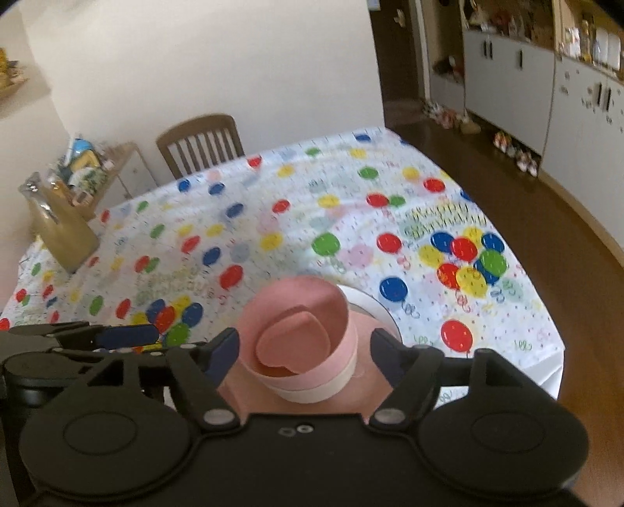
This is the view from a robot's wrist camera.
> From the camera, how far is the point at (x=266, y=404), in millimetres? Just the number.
283
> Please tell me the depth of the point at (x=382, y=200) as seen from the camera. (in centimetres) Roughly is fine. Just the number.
53
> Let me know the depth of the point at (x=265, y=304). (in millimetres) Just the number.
299
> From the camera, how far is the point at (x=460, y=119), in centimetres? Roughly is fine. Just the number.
218
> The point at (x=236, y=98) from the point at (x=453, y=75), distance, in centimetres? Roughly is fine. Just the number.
219
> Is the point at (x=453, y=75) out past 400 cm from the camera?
No
